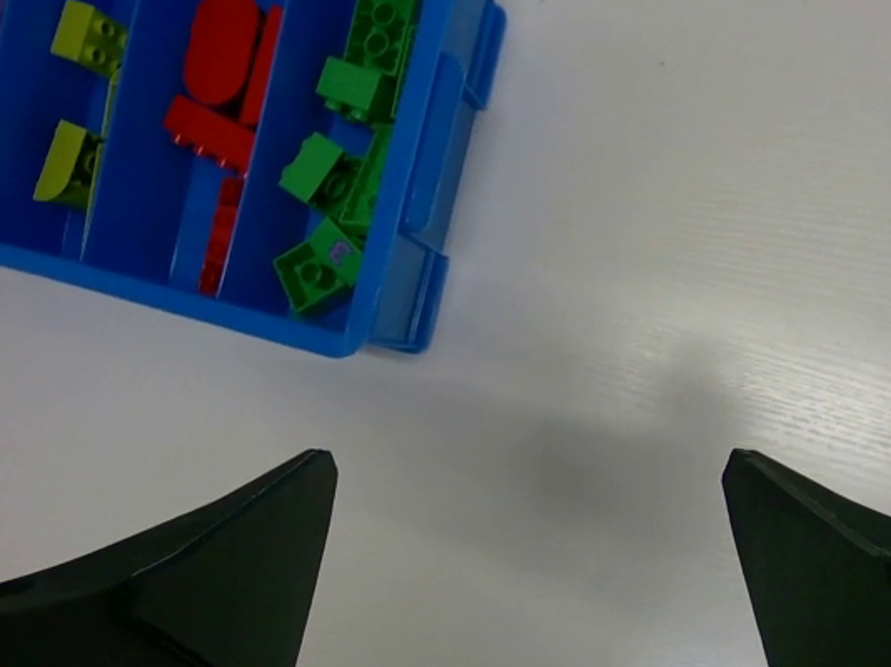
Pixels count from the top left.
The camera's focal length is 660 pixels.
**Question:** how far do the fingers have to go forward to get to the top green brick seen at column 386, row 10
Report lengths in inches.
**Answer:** 10.9 in

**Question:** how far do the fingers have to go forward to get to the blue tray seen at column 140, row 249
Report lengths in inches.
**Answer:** 8.1 in

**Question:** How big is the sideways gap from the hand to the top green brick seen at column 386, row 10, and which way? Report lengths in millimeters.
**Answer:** Left by 74 mm

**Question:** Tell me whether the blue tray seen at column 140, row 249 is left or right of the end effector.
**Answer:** Left

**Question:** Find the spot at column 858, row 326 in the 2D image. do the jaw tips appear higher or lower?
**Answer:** Lower

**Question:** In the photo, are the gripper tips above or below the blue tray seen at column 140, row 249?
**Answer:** Below

